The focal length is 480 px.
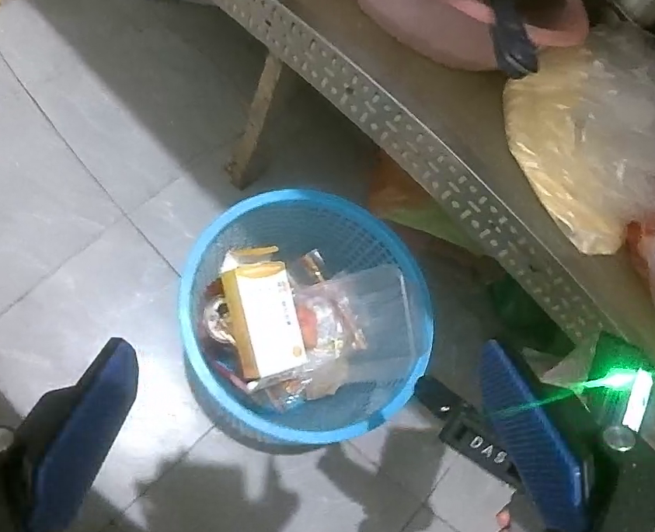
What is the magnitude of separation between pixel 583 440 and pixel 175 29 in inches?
35.98

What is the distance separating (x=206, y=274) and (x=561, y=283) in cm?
33.7

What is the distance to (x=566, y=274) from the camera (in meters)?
0.37

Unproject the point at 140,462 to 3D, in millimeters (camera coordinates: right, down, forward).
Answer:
(-231, 253, 535)

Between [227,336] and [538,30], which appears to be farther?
[227,336]

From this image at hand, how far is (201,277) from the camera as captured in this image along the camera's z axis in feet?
1.49

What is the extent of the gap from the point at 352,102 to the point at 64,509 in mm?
394

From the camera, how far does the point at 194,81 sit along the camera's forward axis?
755 mm

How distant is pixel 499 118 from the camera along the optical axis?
15.94 inches

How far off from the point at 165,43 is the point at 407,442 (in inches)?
30.78

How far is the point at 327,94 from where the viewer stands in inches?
16.61

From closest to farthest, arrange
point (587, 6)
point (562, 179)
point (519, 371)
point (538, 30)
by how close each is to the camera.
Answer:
point (519, 371), point (538, 30), point (562, 179), point (587, 6)

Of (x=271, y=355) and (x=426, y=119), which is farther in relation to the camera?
(x=271, y=355)

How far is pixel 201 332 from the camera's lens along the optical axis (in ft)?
1.63

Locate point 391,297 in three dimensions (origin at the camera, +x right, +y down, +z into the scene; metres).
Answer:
(0.069, 0.035, 0.518)

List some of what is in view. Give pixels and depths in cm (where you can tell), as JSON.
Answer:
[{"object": "clear plastic food container", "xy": [370, 302]}, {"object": "blue mesh basket", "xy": [384, 407]}, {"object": "perforated metal shelf", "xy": [346, 72], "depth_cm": 38.6}, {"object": "pink basin", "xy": [430, 9], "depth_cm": 33.2}]

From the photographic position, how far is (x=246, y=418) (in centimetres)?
39.7

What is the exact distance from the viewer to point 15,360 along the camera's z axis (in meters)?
0.52
